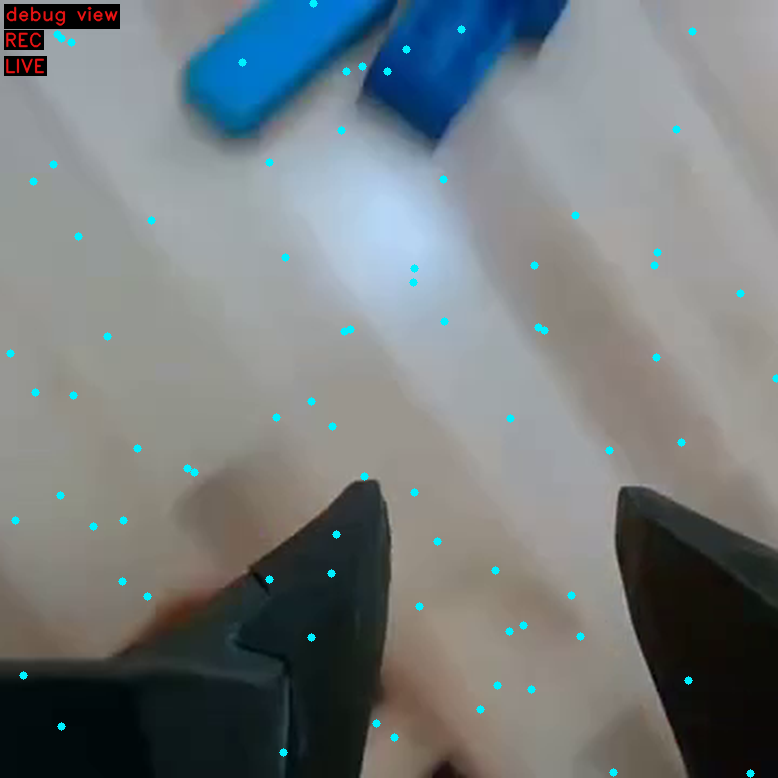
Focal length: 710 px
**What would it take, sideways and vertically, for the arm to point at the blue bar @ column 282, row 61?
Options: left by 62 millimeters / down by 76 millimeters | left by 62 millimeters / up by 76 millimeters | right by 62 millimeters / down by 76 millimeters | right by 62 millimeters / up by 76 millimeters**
left by 62 millimeters / up by 76 millimeters

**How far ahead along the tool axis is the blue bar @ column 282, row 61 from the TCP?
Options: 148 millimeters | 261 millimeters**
148 millimeters

